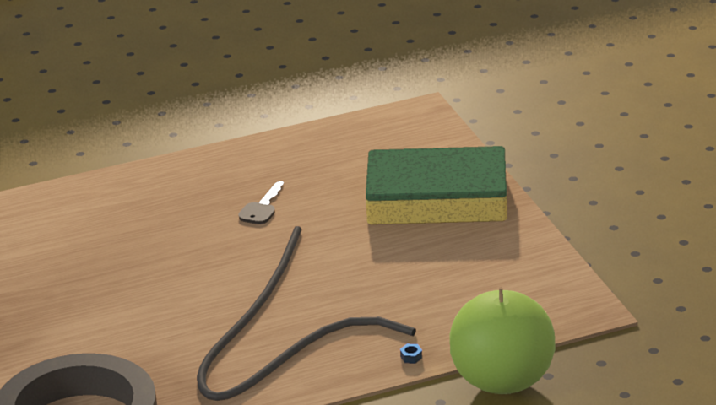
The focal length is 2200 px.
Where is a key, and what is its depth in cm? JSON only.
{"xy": [260, 208], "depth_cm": 162.7}
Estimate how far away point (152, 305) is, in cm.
153.1
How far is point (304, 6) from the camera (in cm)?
192.5
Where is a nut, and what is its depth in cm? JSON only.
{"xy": [411, 353], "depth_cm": 145.3}
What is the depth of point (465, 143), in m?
1.700
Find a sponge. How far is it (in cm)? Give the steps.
Pixel: (436, 185)
Edges: (366, 187), (506, 183)
Size in pixels = √((506 − 366)² + (187 − 183)²) = 140 px
True size ≈ 10.2 cm
Distance = focal length × true size ÷ size in pixels = 2200 × 10.2 ÷ 140 = 160.3 cm
